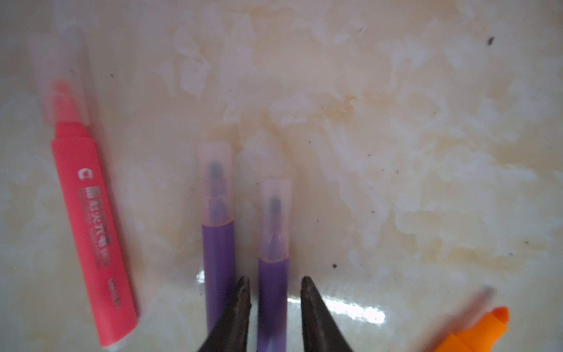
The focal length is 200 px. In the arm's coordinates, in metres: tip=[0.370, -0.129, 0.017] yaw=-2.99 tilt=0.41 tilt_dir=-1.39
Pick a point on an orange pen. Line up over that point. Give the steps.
Orange pen: at (475, 332)
Going straight down, the gripper lands at: (272, 285)
Error right in the image ≈ 0.101 m
Error up in the image ≈ -0.021 m
Image right, in the arm's axes = (cos(yaw), sin(yaw)) = (cos(-2.99), sin(-2.99)) = (-0.989, -0.151)
Image up, in the arm's axes = (-sin(yaw), cos(yaw)) = (0.151, -0.989)
Move = error right × image right + error up × image up = 0.101 × (-0.989, -0.151) + (-0.021) × (0.151, -0.989) = (-0.103, 0.006) m
Goal = tip + move = (0.370, -0.129) + (-0.103, 0.006) = (0.267, -0.123) m
Length of the move = √((-0.103)² + 0.006²) = 0.103 m
Lined up before moving (within 0.02 m)? 0.103 ≥ 0.02, so no
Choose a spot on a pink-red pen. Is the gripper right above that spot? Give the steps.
Pink-red pen: at (91, 232)
Going straight down, the gripper lands at: (272, 285)
Error right in the image ≈ -0.085 m
Error up in the image ≈ 0.026 m
Image right, in the arm's axes = (cos(yaw), sin(yaw)) = (cos(-2.99), sin(-2.99)) = (-0.989, -0.151)
Image up, in the arm's axes = (-sin(yaw), cos(yaw)) = (0.151, -0.989)
Move = error right × image right + error up × image up = -0.085 × (-0.989, -0.151) + 0.026 × (0.151, -0.989) = (0.088, -0.013) m
Goal = tip + move = (0.370, -0.129) + (0.088, -0.013) = (0.458, -0.142) m
Length of the move = √(0.088² + (-0.013)²) = 0.089 m
Lined up (within 0.02 m)? 0.089 ≥ 0.02, so no
